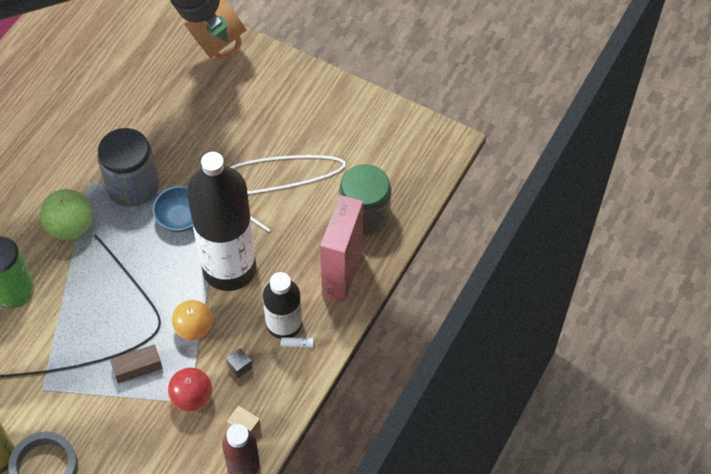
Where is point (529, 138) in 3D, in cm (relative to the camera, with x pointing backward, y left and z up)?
(-308.5, -40.1, 22.7)

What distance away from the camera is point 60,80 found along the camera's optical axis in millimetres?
2342

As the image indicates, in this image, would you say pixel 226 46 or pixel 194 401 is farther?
pixel 226 46

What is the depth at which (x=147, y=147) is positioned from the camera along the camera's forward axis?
2133 mm

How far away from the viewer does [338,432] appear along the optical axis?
2.721 meters

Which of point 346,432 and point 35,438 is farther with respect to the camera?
point 346,432

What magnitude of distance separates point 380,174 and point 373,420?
2.513ft

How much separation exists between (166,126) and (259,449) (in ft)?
2.015

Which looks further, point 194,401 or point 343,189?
point 343,189

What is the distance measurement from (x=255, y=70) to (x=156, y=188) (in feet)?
0.976

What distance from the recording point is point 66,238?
2.148 m

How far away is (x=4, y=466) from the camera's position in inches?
77.56

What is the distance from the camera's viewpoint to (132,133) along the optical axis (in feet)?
7.044

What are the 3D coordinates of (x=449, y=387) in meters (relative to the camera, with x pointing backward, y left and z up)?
(-1.579, -0.111, -0.178)

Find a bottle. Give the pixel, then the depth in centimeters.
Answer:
(241, 451), 189.6 centimeters

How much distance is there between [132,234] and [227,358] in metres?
0.290

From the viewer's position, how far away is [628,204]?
2.998 meters

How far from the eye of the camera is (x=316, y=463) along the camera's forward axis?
2688mm
